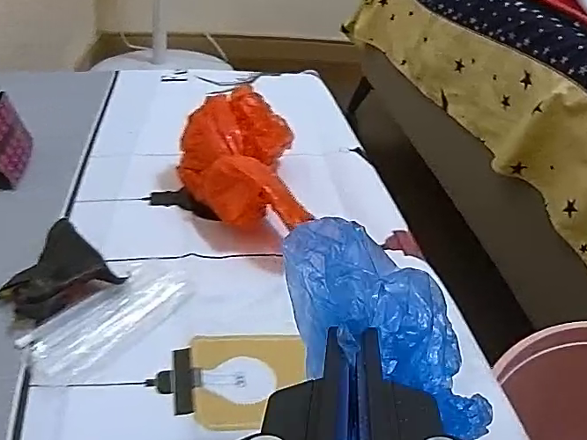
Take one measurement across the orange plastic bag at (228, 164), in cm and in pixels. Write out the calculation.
True size ≈ 7.6 cm
Edge pixels: (177, 175), (285, 152)
Apparent size = √((285 - 177)² + (175 - 152)²) = 110 px
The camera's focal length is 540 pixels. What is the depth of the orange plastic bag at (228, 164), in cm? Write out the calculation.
Distance = focal length · true size / apparent size = 540 · 7.6 / 110 = 37.3 cm
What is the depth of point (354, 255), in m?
0.136
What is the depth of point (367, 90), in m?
1.306
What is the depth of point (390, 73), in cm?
107.6
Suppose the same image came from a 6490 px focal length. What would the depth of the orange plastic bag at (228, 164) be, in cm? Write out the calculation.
Distance = focal length · true size / apparent size = 6490 · 7.6 / 110 = 448.4 cm
